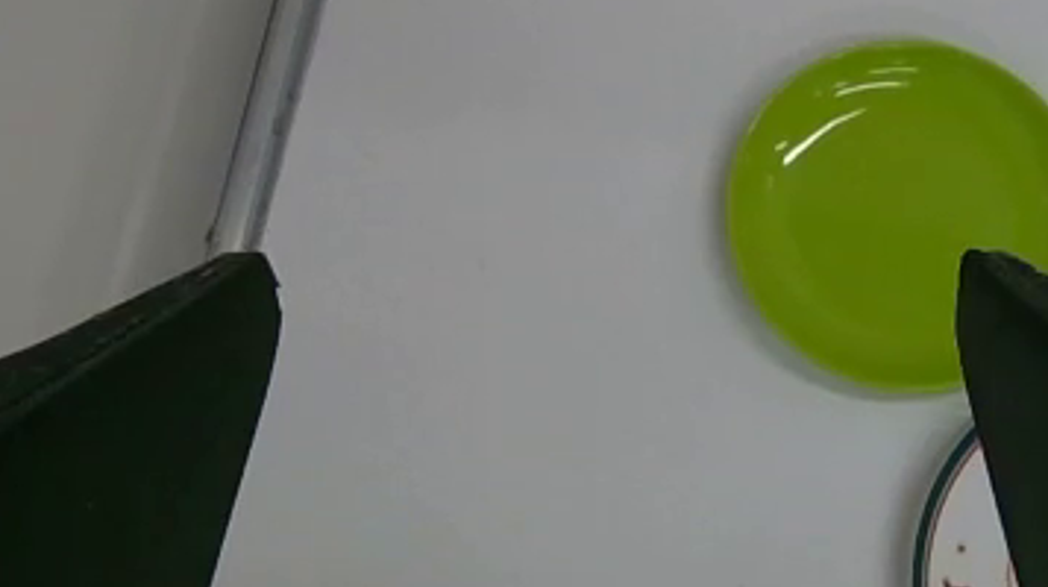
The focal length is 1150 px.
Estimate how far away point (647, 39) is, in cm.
52.7
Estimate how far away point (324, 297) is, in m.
0.503
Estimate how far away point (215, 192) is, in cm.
54.8
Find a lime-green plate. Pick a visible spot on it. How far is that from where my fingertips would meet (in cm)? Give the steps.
Where the fingertips would meet: at (606, 276), depth ≈ 14.9 cm
Lime-green plate: at (899, 157), depth ≈ 49.4 cm
Ahead = object depth - fingertip depth = 49.4 - 14.9 = 34.5 cm
Right of the fingertips ≈ 11.2 cm
Down from the fingertips ≈ -1.4 cm
Straight-line distance = sqrt(ahead^2 + right^2 + down^2) = sqrt(34.5^2 + 11.2^2 + (-1.4)^2) = 36.3 cm
